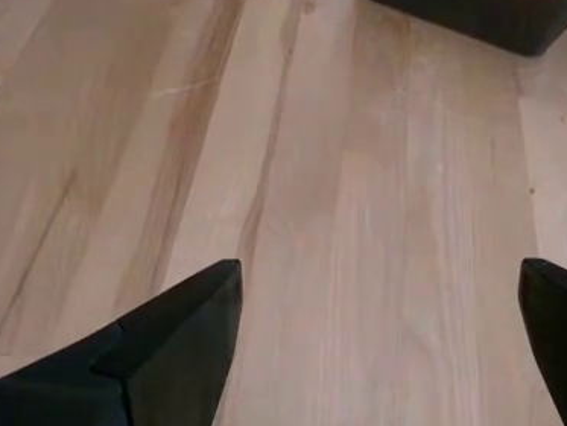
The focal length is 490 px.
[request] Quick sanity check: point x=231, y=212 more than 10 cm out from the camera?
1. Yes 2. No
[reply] 1
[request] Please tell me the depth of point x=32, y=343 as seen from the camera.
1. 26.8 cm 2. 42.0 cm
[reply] 1
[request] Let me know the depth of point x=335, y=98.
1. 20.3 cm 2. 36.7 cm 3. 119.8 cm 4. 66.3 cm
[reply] 2
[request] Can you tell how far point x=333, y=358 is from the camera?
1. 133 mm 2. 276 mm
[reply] 2
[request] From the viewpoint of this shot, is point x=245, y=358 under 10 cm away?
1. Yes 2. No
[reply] 2
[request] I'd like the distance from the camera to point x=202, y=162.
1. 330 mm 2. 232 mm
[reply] 1
